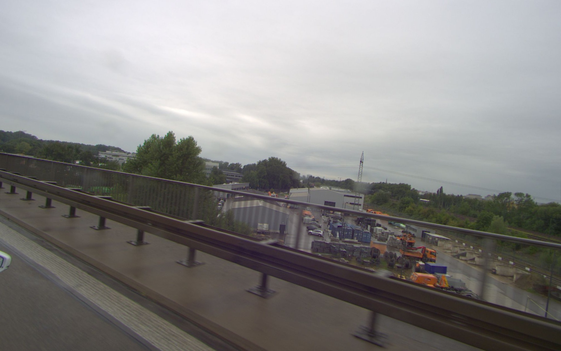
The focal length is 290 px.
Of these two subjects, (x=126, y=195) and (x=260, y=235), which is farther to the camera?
(x=260, y=235)

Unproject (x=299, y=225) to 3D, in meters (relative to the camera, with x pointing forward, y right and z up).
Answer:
(4.27, 0.26, -0.60)

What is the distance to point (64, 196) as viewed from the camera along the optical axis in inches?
235

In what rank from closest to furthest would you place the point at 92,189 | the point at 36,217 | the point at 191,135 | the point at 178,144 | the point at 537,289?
1. the point at 36,217
2. the point at 92,189
3. the point at 178,144
4. the point at 191,135
5. the point at 537,289

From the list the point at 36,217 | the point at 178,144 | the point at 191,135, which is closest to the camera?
the point at 36,217

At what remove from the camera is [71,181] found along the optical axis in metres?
8.55

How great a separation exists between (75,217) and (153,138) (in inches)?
1363

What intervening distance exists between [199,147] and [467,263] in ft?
227

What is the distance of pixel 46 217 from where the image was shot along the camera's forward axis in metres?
6.17

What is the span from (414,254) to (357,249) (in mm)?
12786

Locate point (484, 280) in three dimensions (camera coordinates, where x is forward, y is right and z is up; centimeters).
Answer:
(5648, 3973, -1833)

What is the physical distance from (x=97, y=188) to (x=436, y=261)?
68988mm

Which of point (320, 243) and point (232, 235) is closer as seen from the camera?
point (232, 235)

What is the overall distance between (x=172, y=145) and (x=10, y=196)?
94.5 ft

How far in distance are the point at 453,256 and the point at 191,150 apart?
2860 inches

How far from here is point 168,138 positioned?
35.7m

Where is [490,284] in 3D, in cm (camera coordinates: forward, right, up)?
(5433, 3924, -1830)

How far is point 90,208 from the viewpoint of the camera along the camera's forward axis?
516 centimetres

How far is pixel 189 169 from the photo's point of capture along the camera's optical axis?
3534 centimetres

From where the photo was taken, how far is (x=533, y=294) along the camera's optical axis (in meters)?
51.4

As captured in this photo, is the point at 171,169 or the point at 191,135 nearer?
the point at 171,169

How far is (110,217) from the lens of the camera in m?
4.72

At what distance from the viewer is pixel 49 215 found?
6.43 metres
